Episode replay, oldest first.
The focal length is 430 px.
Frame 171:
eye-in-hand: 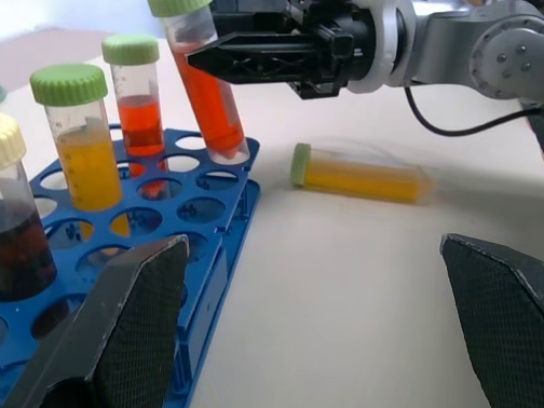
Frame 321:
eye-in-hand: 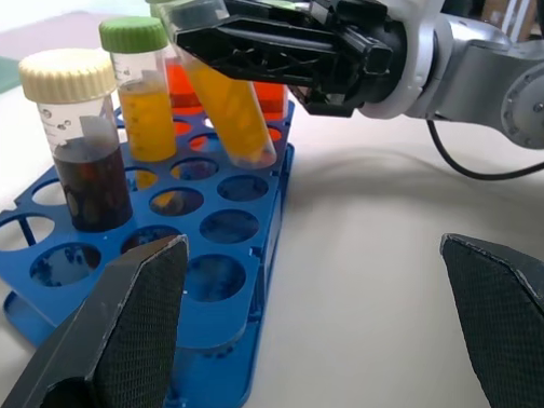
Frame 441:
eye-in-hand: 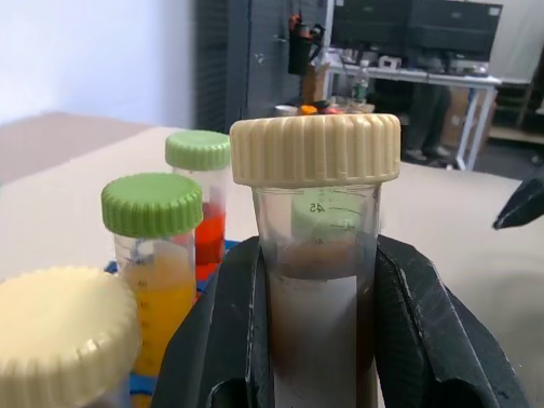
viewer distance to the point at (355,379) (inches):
3.2
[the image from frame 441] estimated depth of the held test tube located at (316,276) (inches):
3.1
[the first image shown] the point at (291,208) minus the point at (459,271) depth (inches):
9.4
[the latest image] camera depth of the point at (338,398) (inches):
3.2
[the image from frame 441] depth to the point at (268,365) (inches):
3.2
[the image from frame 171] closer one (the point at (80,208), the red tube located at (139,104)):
point at (80,208)
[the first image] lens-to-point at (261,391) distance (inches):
8.0
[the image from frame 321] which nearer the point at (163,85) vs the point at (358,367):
point at (358,367)
